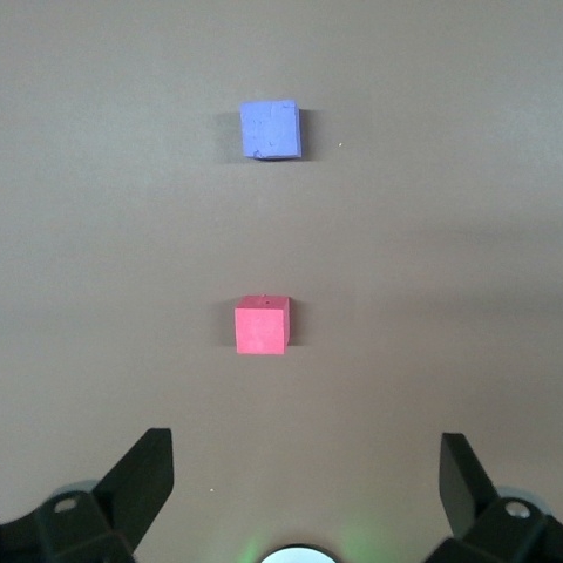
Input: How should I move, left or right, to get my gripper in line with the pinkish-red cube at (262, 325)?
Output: left
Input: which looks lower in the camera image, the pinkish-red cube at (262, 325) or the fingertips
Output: the fingertips
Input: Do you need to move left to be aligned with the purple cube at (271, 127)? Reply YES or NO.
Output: YES
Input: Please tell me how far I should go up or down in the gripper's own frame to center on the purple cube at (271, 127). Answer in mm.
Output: up 208 millimeters
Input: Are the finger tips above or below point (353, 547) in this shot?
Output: above
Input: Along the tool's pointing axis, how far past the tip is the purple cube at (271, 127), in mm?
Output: 356 millimeters
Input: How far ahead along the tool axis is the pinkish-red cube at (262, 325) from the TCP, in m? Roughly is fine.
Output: 0.39 meters
